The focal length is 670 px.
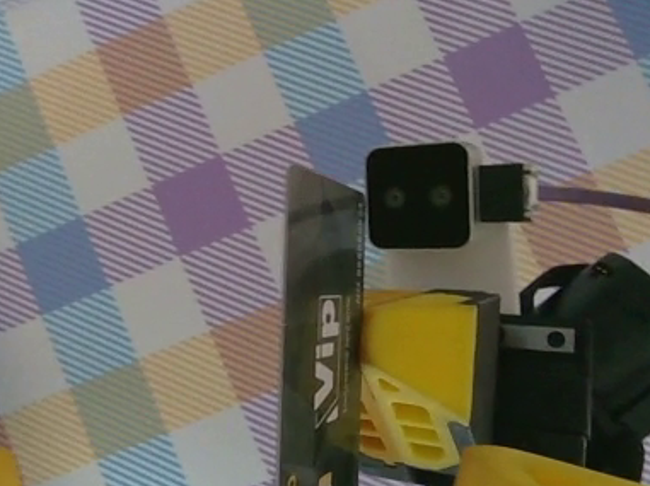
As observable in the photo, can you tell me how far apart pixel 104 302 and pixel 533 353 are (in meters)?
0.586

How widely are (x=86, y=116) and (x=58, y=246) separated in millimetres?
154

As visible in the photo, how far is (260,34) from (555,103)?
328 mm

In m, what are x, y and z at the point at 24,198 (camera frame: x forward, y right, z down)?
(0.740, -0.349, -0.051)

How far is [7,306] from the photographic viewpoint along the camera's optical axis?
0.734 metres

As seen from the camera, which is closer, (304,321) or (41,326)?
(304,321)

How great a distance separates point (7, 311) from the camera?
2.405 ft

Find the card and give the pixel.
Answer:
[316, 365]

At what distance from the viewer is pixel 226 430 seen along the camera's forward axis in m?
0.732

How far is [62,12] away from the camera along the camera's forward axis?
74.9cm

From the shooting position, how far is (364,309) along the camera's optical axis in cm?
18.8

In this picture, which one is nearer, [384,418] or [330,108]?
[384,418]

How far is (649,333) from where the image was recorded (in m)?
0.297

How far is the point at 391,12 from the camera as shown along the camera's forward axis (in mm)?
752

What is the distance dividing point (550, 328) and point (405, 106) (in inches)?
20.96

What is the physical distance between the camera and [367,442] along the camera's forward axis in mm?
212

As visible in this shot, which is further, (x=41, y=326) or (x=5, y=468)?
(x=41, y=326)

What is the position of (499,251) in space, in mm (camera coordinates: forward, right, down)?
(262, 64, 3)
